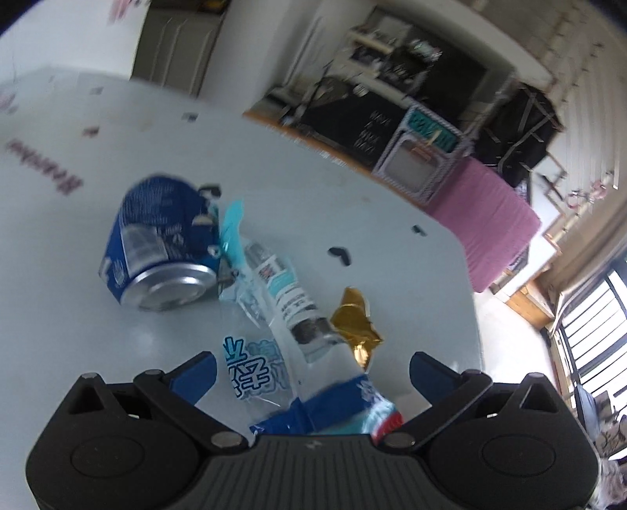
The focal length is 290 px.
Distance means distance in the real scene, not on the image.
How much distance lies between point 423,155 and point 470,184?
1.201 ft

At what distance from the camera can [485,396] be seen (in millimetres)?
75

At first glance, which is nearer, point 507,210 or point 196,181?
point 196,181

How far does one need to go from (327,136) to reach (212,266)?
196.7 centimetres

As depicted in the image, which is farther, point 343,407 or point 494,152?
point 494,152

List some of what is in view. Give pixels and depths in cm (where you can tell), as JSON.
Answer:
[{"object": "white table", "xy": [98, 333], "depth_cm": 15.4}, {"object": "crushed blue can", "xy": [164, 243], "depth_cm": 16.0}, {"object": "clear plastic wrapper", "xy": [282, 298]}, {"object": "gold foil wrapper", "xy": [354, 325], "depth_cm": 22.6}]

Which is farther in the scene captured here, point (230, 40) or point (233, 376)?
point (230, 40)

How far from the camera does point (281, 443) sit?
6.1 centimetres

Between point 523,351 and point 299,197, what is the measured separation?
92.15 inches

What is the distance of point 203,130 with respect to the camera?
0.378m

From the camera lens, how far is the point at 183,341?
0.181 m

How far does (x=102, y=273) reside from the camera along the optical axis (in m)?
0.154

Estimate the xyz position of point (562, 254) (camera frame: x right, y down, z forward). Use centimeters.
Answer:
(246.8, -30.4, 207.7)

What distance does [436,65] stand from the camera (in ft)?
5.020

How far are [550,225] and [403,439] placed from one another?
2.373m

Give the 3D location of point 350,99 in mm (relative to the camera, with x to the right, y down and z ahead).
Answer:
(252, -1231, 1644)

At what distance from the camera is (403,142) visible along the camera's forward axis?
1.649m

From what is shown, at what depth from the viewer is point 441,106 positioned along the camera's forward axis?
171.5 cm
